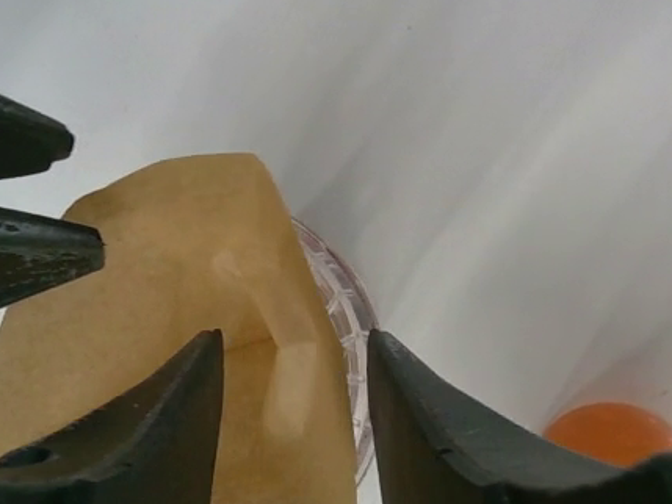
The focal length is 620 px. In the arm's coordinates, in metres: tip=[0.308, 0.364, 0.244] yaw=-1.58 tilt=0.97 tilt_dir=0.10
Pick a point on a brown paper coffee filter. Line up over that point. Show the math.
Brown paper coffee filter: pixel (199, 232)
Where the gripper would land: (300, 342)
Error right in the picture ≈ -0.019 m
Error up in the picture ≈ 0.026 m
Picture right, in the arm's axes = (cos(yaw), sin(yaw)) = (cos(-1.58), sin(-1.58)) = (-0.009, -1.000)
Picture up, in the arm's axes = (-sin(yaw), cos(yaw)) = (1.000, -0.009)
Move = error right * picture right + error up * picture up = -0.019 * (-0.009, -1.000) + 0.026 * (1.000, -0.009) = (0.026, 0.019) m
Target = tip + move = (0.308, 0.364) + (0.026, 0.019) = (0.334, 0.383) m
Length of the move = sqrt(0.026^2 + 0.019^2) = 0.032 m
Lined up already (within 0.02 m)? 0.032 >= 0.02, so no
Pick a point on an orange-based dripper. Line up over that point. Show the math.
Orange-based dripper: pixel (613, 434)
Where the gripper would land: (300, 342)
Error right in the picture ≈ 0.137 m
Error up in the picture ≈ -0.057 m
Picture right, in the arm's axes = (cos(yaw), sin(yaw)) = (cos(-1.58), sin(-1.58)) = (-0.009, -1.000)
Picture up, in the arm's axes = (-sin(yaw), cos(yaw)) = (1.000, -0.009)
Move = error right * picture right + error up * picture up = 0.137 * (-0.009, -1.000) + (-0.057) * (1.000, -0.009) = (-0.058, -0.136) m
Target = tip + move = (0.308, 0.364) + (-0.058, -0.136) = (0.250, 0.228) m
Length of the move = sqrt((-0.058)^2 + (-0.136)^2) = 0.148 m
Lined up already (within 0.02 m)? 0.148 >= 0.02, so no
